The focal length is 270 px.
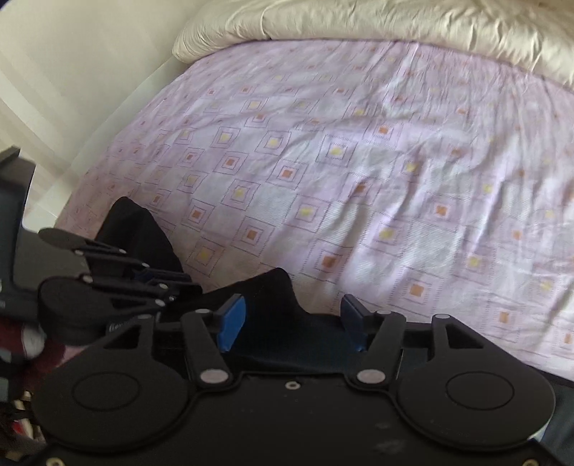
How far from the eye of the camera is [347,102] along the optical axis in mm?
330

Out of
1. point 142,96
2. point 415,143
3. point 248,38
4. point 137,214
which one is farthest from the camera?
point 142,96

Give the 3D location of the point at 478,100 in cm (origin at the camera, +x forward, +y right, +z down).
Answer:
(27.8, 26.1, -19.1)

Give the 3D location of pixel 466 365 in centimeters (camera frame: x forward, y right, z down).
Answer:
(5.4, 4.5, 3.4)

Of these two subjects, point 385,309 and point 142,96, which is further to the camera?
point 142,96

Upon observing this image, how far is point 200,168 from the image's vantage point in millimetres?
354

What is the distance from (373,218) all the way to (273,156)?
5.94 inches

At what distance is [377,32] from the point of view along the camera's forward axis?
14.93 inches

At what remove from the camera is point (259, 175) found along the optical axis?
312 millimetres

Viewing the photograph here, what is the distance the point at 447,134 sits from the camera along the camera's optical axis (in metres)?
0.264

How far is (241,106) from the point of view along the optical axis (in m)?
0.398

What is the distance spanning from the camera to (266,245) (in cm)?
27.0

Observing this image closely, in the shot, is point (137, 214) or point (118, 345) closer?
point (118, 345)

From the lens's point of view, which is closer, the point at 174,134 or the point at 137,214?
the point at 137,214

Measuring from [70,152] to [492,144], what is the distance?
1480mm

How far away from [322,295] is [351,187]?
11.5 cm

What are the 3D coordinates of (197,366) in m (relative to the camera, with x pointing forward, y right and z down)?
(0.059, -0.024, 0.033)

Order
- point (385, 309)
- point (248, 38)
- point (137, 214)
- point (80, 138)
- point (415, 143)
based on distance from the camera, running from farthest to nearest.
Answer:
point (80, 138)
point (248, 38)
point (137, 214)
point (415, 143)
point (385, 309)

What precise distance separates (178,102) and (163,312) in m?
0.501

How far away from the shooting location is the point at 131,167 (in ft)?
1.391

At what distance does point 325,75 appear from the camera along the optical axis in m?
0.384

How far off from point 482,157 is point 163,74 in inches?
60.53

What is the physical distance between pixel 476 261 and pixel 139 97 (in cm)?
152.5
